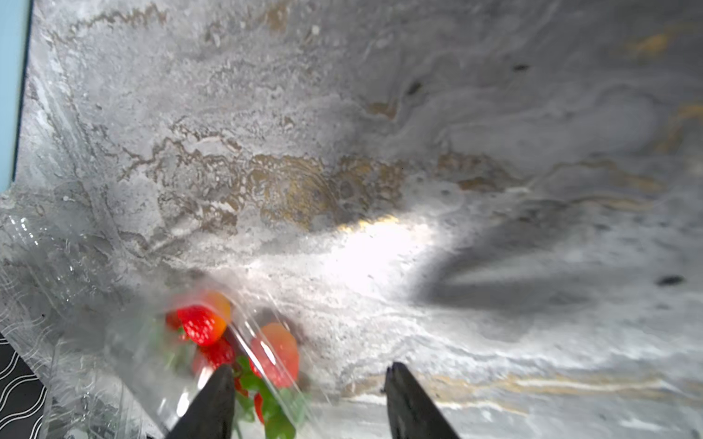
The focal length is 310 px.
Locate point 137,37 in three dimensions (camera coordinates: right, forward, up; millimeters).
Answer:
(-82, 108, 65)

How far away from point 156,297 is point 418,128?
19.0cm

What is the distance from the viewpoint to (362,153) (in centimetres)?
9.8

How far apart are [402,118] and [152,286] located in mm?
182

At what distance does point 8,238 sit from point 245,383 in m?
0.282

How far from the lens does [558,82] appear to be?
0.075 meters

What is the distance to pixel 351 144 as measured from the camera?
0.322 feet

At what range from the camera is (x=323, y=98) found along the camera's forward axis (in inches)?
3.72

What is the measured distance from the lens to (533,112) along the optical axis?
0.259ft

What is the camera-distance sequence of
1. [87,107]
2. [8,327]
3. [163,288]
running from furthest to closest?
[8,327] > [163,288] > [87,107]

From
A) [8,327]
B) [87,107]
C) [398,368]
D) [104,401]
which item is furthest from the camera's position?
[8,327]

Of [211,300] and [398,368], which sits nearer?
[398,368]

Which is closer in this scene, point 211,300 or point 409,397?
point 409,397

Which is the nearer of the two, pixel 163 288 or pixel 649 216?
pixel 649 216

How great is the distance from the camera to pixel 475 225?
0.316ft

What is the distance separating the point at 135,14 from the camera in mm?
104

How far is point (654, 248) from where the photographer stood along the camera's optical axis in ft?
0.275

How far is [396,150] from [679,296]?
0.250 feet

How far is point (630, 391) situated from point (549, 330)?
26 millimetres

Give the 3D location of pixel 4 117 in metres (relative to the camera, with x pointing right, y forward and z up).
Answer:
(-0.192, 0.149, 0.052)

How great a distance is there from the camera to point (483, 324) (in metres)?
0.110

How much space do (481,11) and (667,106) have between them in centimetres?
4.2

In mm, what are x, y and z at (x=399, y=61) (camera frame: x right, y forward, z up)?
(12, 83, 39)
